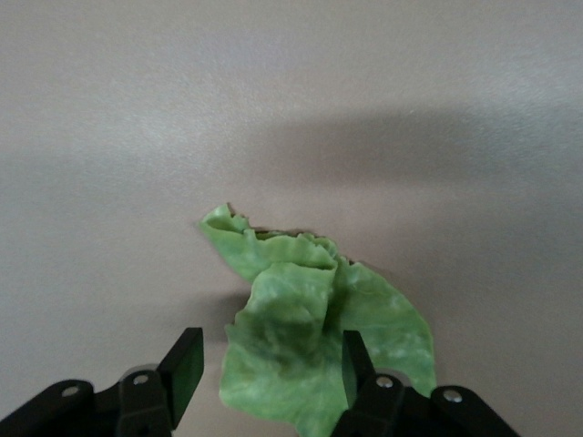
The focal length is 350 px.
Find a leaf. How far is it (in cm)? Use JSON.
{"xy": [311, 329], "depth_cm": 16.5}
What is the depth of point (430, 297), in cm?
17.3
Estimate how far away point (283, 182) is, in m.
0.16
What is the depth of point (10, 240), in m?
0.18
